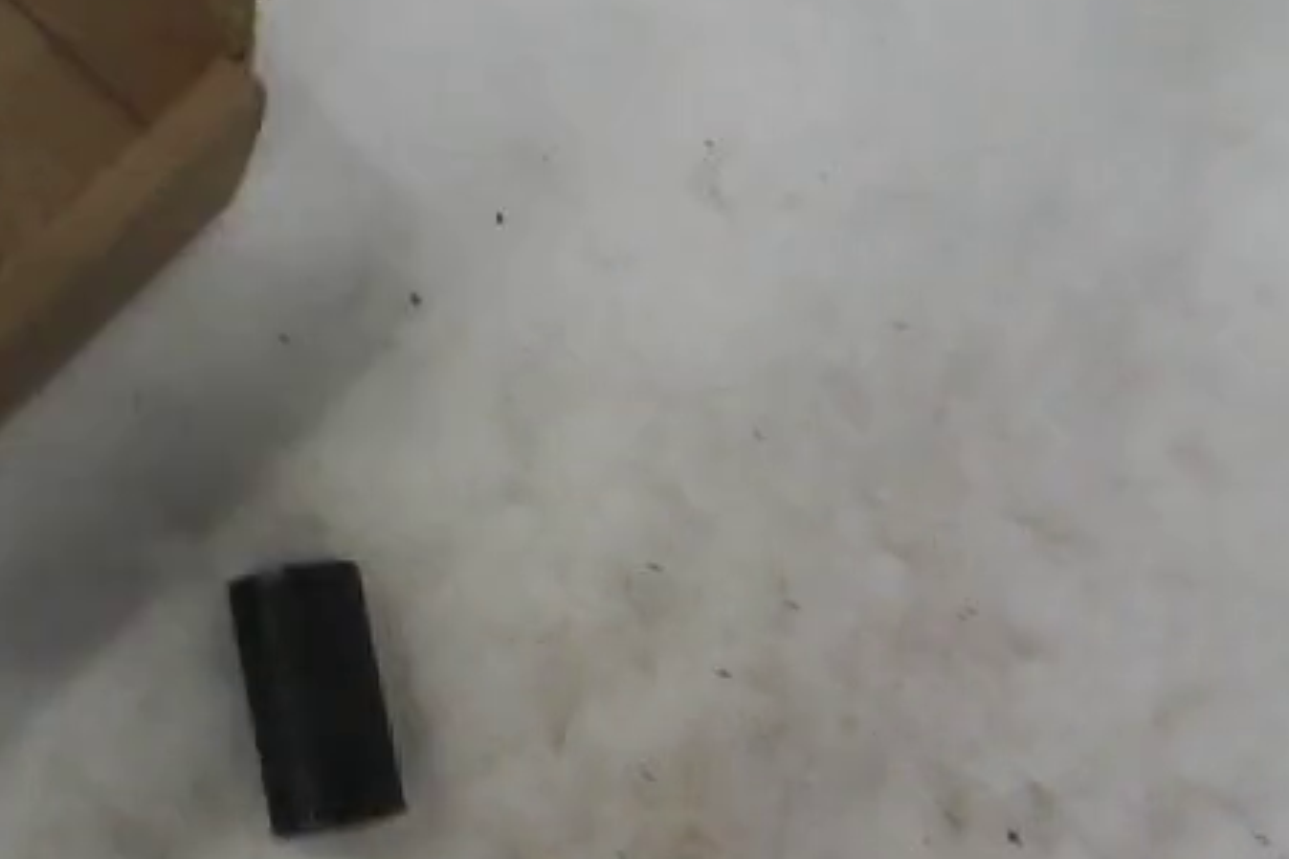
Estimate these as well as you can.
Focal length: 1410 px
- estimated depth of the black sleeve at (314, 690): 19.9 centimetres
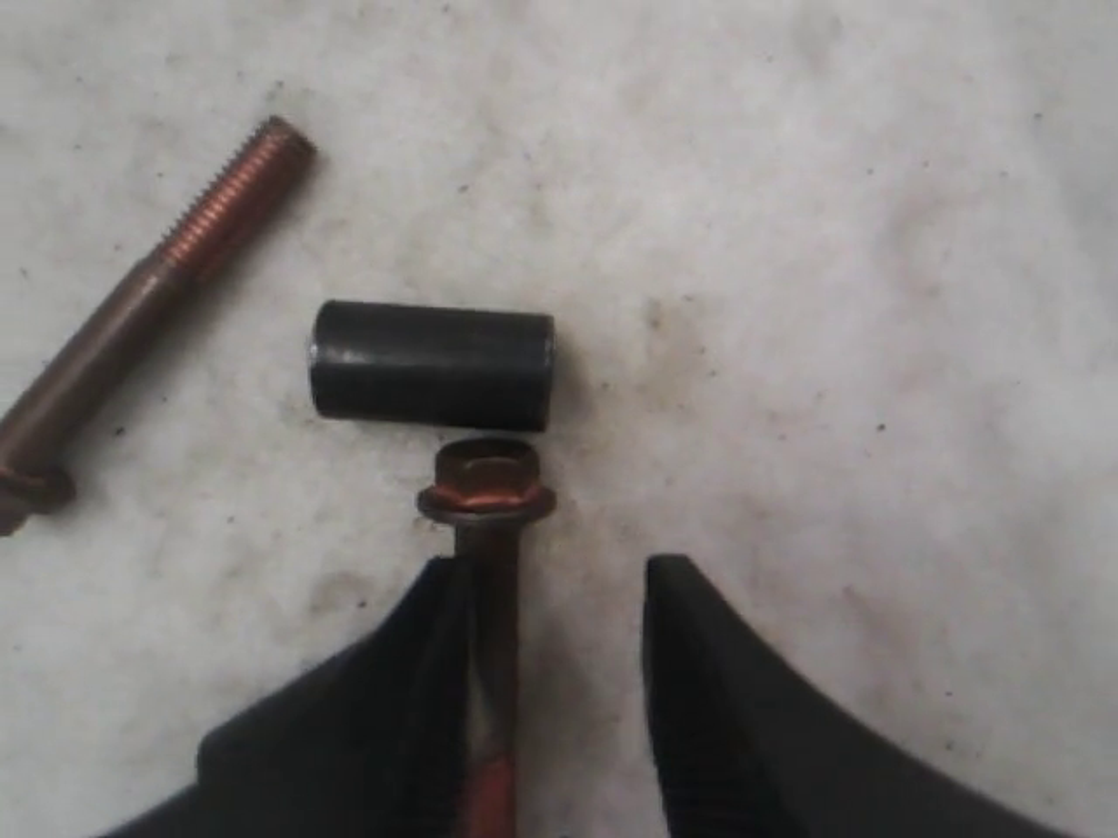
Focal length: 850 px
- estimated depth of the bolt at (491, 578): 12.4 centimetres
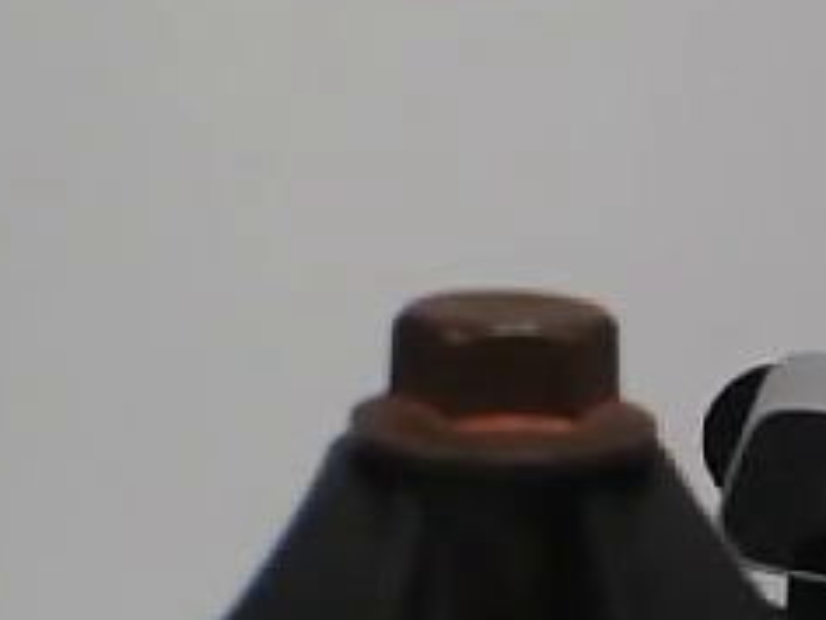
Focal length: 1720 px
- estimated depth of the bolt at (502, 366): 10.7 centimetres
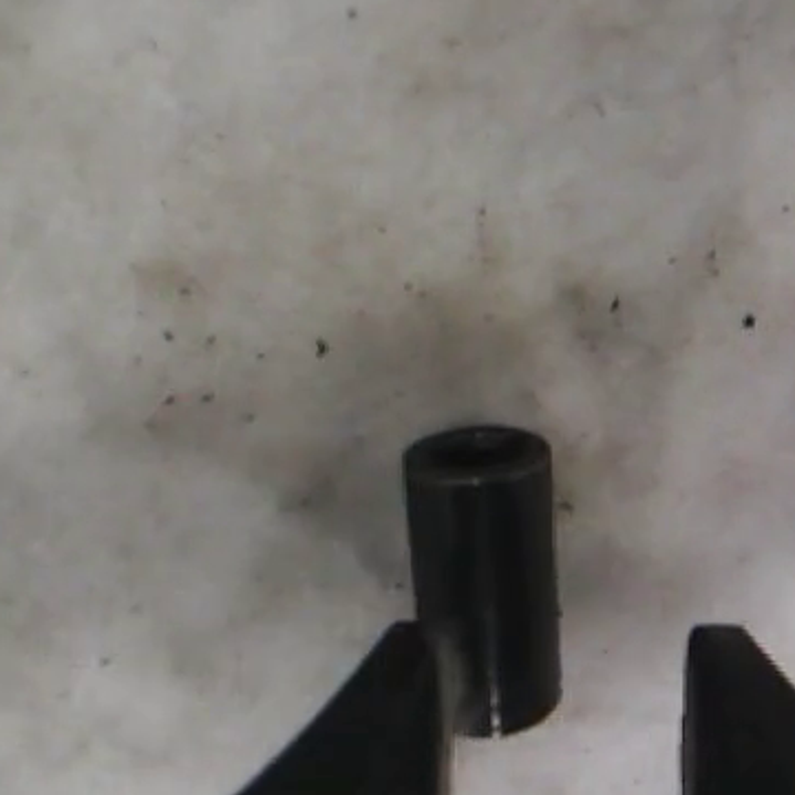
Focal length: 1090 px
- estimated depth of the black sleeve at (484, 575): 12.6 centimetres
